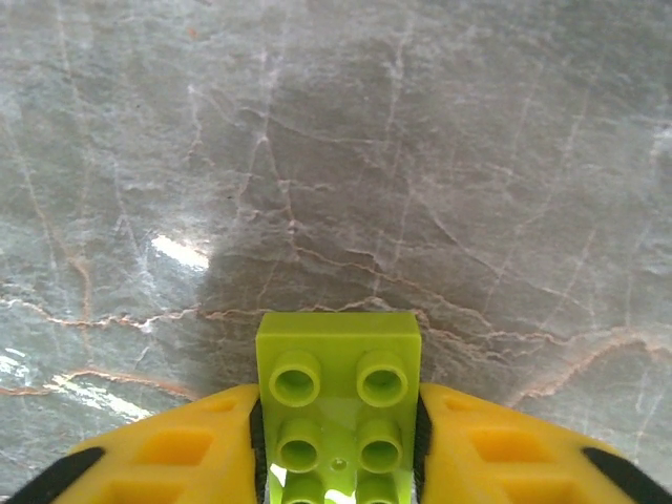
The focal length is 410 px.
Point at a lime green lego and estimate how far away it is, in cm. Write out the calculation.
Location: (339, 373)
Edges: (263, 408), (415, 408)
Span in pixels = 415 − 263 = 152 px
Actual span ≈ 3.0 cm
Distance = focal length × actual span / span in pixels = 410 × 3.0 / 152 = 8.1 cm
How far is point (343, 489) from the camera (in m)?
0.09
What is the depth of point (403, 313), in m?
0.08
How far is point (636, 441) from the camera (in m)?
0.10
